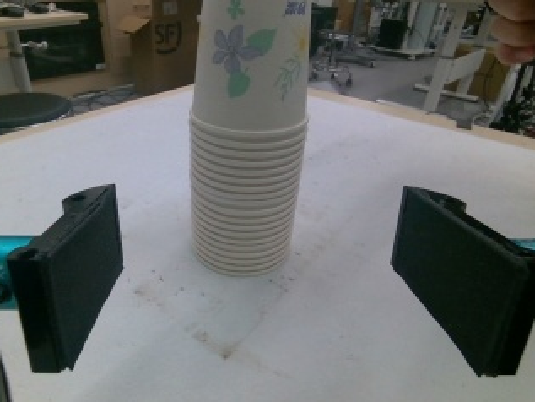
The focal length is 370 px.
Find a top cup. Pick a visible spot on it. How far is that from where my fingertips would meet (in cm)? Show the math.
Where the fingertips would meet: at (255, 226), depth ≈ 11.4 cm
Top cup: at (252, 48), depth ≈ 17.6 cm
Forward = object depth - fingertip depth = 17.6 - 11.4 = 6.2 cm
Right of the fingertips ≈ 0.4 cm
Down from the fingertips ≈ -8.2 cm
Distance = sqrt(forward^2 + right^2 + down^2) = sqrt(6.2^2 + 0.4^2 + (-8.2)^2) = 10.3 cm
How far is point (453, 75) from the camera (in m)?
2.41
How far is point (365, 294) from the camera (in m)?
0.23
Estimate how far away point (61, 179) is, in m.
0.35
